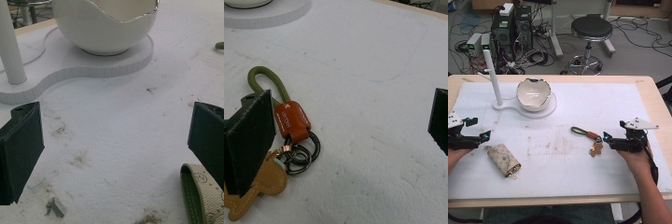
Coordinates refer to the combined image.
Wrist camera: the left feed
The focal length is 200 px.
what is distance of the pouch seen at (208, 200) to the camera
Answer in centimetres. ~12.9 centimetres.
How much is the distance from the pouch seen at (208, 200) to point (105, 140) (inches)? ~3.7 inches.
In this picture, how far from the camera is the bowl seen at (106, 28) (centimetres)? ~22.4 centimetres.
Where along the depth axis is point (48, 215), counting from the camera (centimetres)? ~13.5 centimetres.
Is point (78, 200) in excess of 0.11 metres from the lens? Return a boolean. True
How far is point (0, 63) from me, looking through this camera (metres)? ~0.272 metres.
